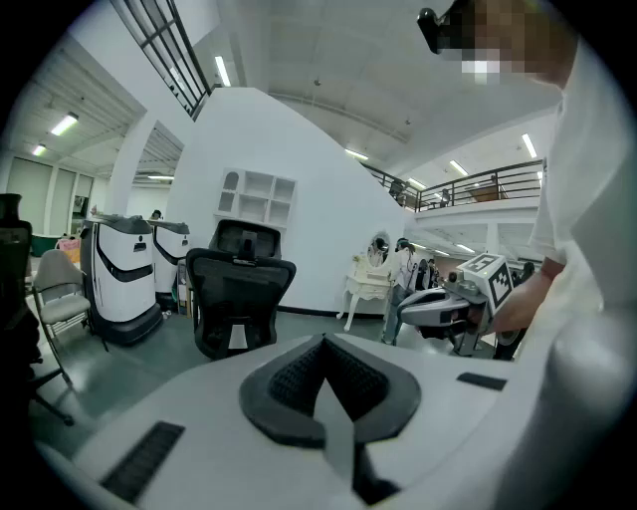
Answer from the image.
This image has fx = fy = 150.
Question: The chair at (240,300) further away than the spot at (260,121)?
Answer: No

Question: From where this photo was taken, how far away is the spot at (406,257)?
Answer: 5.6 feet

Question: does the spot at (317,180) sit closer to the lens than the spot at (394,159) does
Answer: Yes

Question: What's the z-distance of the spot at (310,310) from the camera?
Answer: 7.5 feet

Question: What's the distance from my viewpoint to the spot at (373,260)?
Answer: 8.1 feet

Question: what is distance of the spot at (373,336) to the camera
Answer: 6.6 feet

